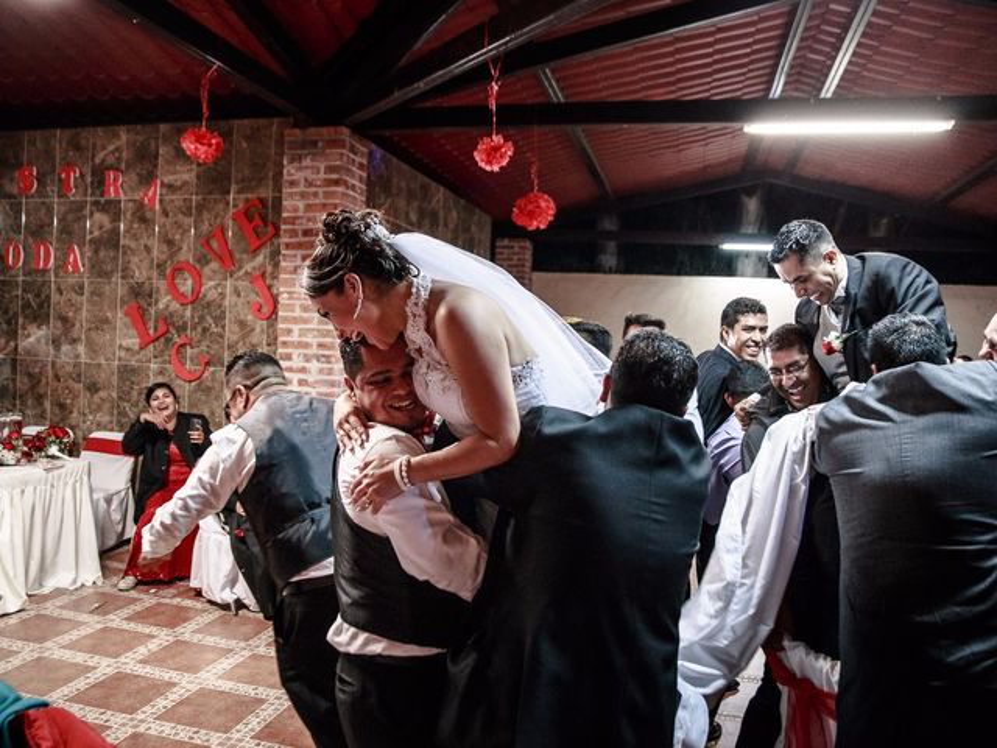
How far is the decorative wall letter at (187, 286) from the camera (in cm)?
583.6
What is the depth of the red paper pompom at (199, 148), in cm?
446.9
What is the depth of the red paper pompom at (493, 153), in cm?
471.1
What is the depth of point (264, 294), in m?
5.621
